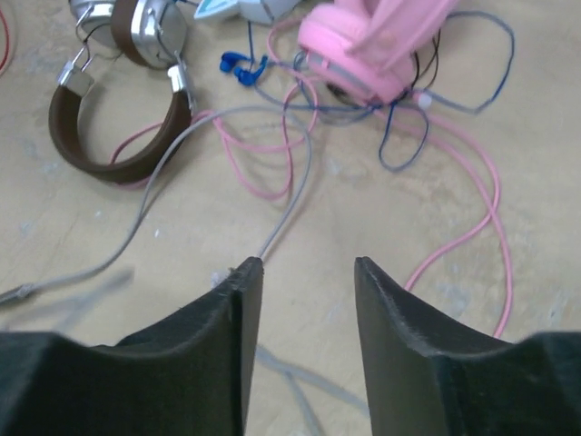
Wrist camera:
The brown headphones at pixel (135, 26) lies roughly 34.8 cm from the fingertips.
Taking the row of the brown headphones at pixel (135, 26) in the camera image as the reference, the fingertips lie below it.
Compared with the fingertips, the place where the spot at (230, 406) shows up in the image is lower.
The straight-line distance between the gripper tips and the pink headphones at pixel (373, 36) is 18.4 cm.
